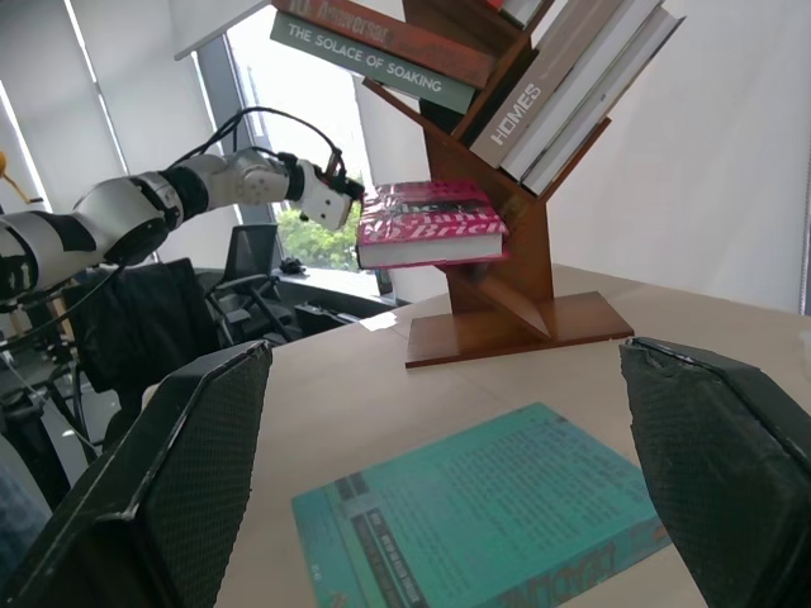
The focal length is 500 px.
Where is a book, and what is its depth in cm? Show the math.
Pixel: (431, 227)
Edges: (358, 227), (502, 220)
Size in pixels = √((502 − 358)² + (227 − 220)²) = 144 px
Actual size ≈ 15.2 cm
Depth = focal length × actual size / size in pixels = 500 × 15.2 / 144 = 52.8 cm
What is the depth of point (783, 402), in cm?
6.7
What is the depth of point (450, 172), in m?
0.71
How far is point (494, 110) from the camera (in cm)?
55.6
